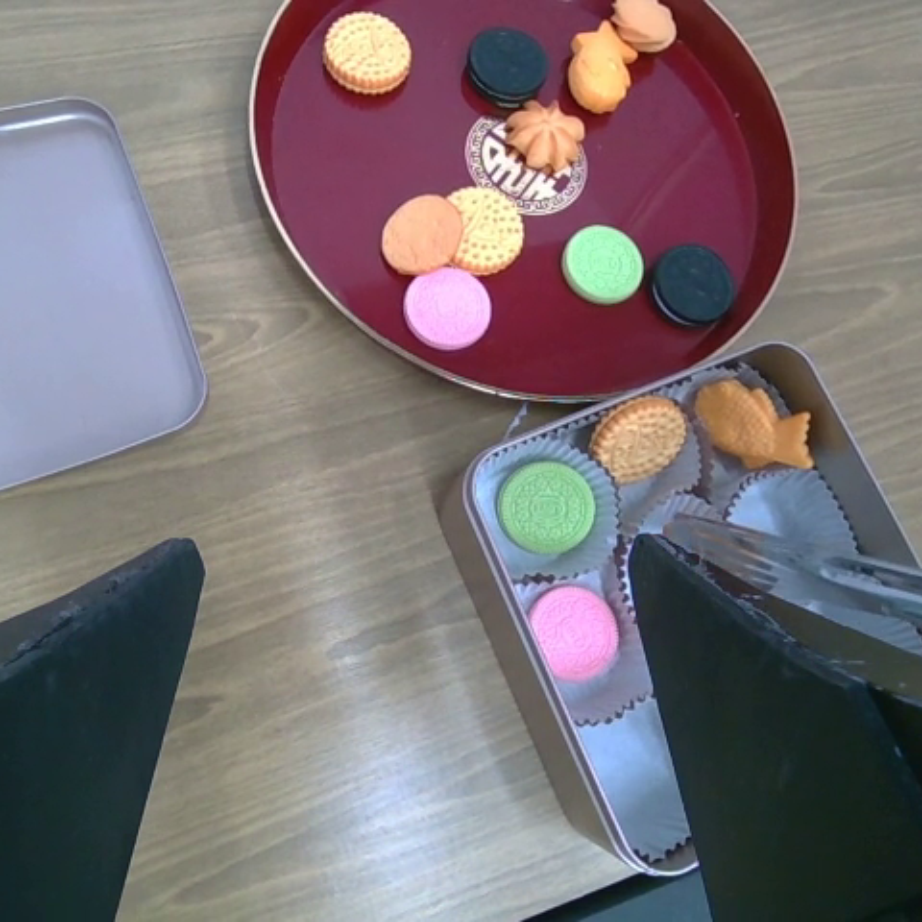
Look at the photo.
If a robot mixed up left and right and fetched what it thought was the right one of the orange cookie at 365,52 and the green cookie at 544,504 in this image, which would it bring, the green cookie at 544,504 or the orange cookie at 365,52?
(a) the green cookie
(b) the orange cookie
-> (b)
If this picture were rotated 90 degrees clockwise, which of the orange cookie at 365,52 or the green cookie at 544,504 would be further left?
(a) the green cookie
(b) the orange cookie
-> (a)
Along the image's horizontal, which way should someone push the green cookie at 544,504 to move it toward the orange cookie at 365,52, right or left?
(a) left
(b) right
-> (a)
Before grasping, the arm should get the red plate at 690,164 into the image centre. Should the camera yaw left or right?
(a) right
(b) left
-> (a)
With pixel rows counted downward from the top edge, which has the larger row number, the green cookie at 544,504 or the orange cookie at 365,52?
(a) the green cookie
(b) the orange cookie
-> (a)
